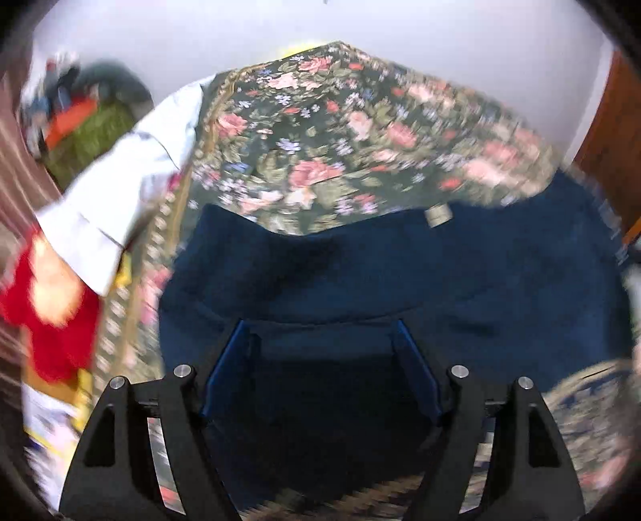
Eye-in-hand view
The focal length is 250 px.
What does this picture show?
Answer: An open black gripper reaches over a dark blue garment spread on a floral cover, with a white cloth and colourful items off to the left.
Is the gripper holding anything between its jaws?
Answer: No, the jaws are open and nothing is clearly gripped between them.
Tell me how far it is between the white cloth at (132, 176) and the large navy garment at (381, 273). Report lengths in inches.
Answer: 14.4 in
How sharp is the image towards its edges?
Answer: The edges look blurred, while the middle is somewhat clearer.
